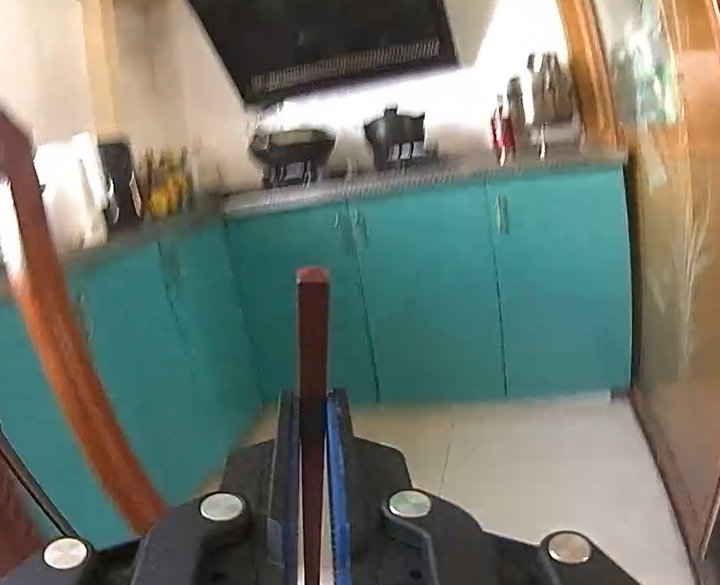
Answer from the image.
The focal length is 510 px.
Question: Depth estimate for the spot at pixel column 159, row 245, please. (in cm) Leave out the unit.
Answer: 130

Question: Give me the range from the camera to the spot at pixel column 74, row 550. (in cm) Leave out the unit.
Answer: 6

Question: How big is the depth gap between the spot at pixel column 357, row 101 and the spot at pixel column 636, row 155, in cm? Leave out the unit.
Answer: 66

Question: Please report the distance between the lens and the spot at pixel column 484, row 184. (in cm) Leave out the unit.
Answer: 141

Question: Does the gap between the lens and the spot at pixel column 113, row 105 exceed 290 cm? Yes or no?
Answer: No.

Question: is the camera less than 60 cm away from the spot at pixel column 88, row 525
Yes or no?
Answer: No.

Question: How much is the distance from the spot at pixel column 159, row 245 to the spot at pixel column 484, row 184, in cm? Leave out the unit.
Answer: 91

